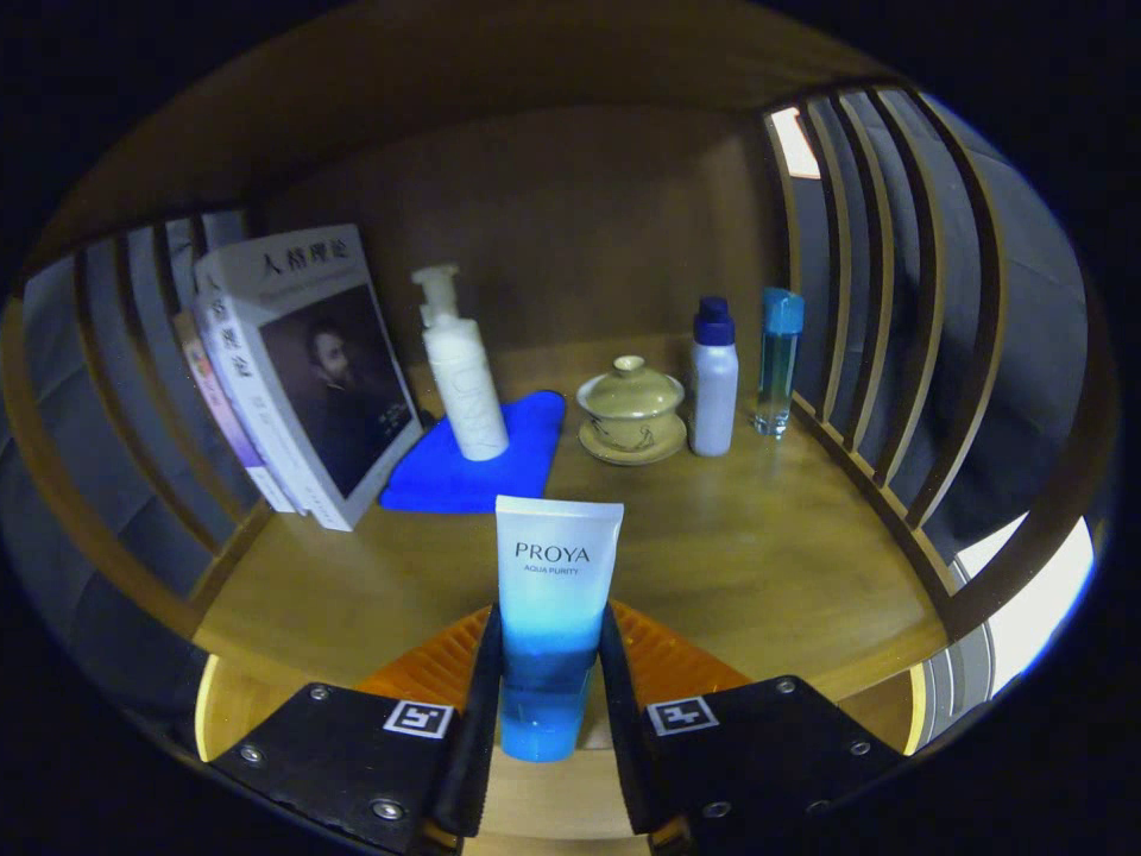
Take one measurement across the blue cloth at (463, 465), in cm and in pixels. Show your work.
Real span ≈ 15.7 cm
Edges: (385, 488), (558, 439)
Apparent span = √((558 - 385)² + (488 - 439)²) = 180 px
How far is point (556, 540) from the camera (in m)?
0.106
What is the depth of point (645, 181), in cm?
26.8
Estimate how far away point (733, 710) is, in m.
0.055
